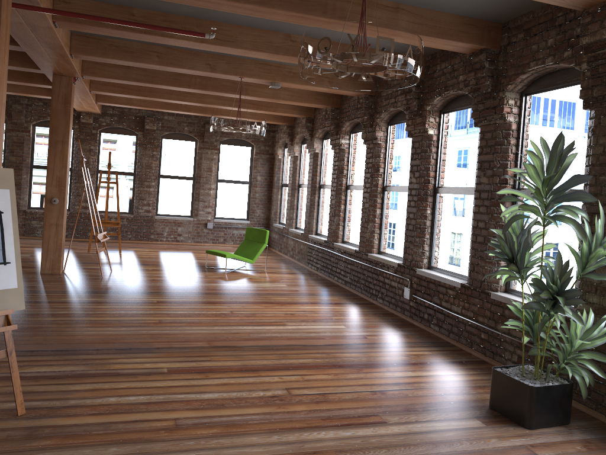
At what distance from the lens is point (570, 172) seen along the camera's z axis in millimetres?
4640

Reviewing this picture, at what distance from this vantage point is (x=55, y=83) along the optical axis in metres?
8.07

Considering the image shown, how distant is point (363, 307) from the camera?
24.1 feet

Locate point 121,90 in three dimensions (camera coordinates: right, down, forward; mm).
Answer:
(-3368, -2083, 9733)

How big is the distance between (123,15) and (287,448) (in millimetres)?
4606

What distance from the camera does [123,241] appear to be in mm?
13036

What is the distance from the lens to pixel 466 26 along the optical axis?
517 centimetres

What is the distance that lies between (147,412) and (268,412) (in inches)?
32.4

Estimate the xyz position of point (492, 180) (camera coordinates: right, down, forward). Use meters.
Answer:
(1.93, -0.23, 5.35)

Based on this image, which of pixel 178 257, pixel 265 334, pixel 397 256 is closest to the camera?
pixel 265 334

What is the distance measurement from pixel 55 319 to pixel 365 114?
5089 millimetres

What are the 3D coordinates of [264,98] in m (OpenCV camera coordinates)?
(-0.66, -1.82, 9.07)

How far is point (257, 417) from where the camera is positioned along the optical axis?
3555 mm

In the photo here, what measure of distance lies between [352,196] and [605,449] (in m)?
6.13

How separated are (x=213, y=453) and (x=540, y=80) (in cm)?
430

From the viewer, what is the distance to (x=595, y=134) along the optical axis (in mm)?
4168

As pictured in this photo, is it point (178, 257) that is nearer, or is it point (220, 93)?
point (220, 93)

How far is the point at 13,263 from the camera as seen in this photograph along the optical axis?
11.3 feet

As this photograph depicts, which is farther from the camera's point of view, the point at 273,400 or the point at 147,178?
the point at 147,178

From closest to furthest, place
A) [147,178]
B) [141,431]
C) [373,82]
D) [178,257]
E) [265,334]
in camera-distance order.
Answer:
[141,431], [373,82], [265,334], [178,257], [147,178]

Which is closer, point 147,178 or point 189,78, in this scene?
point 189,78

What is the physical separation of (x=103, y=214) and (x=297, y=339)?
351 inches

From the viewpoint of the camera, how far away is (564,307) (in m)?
3.62
